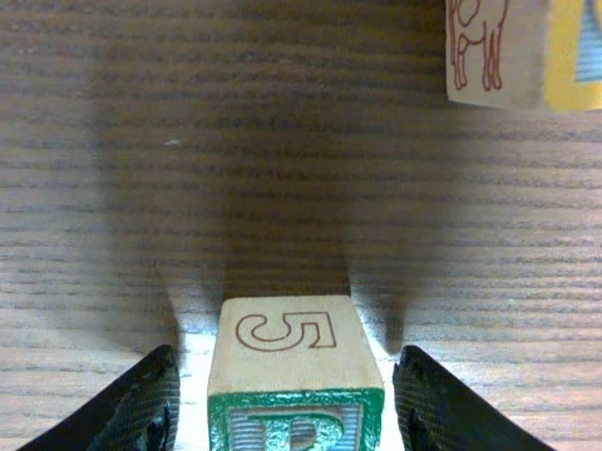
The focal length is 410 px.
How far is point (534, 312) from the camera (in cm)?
10.0
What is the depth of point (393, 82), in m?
0.080
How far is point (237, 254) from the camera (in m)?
0.091
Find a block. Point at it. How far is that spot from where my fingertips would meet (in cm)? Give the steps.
Where the fingertips would meet: at (280, 370), depth ≈ 9.5 cm
Block: at (296, 387), depth ≈ 6.7 cm
Forward = object depth - fingertip depth = 6.7 - 9.5 = -2.8 cm
Right of the fingertips ≈ 0.3 cm
Down from the fingertips ≈ -0.7 cm
Distance = √(forward² + right² + down²) = √((-2.8)² + 0.3² + (-0.7)²) = 2.9 cm
